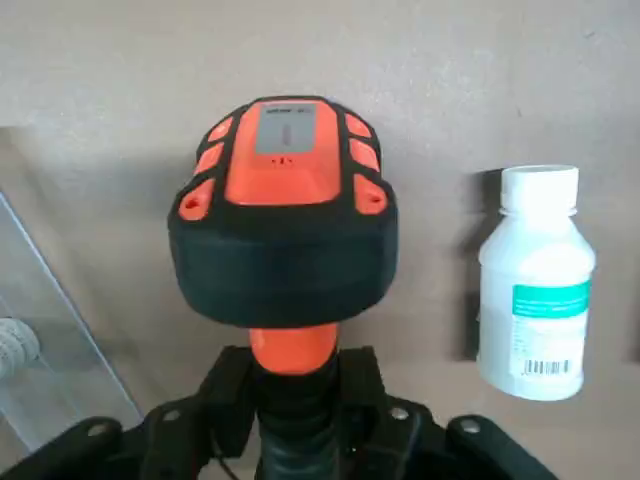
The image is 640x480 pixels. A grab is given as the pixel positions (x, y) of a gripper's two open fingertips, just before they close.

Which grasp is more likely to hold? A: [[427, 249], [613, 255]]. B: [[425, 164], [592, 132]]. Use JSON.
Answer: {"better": "A", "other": "off_balance"}

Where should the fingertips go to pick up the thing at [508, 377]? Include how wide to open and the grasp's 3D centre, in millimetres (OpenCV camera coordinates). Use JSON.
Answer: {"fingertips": [[448, 354], [583, 224]], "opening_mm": 88, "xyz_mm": [92, 24, 186]}

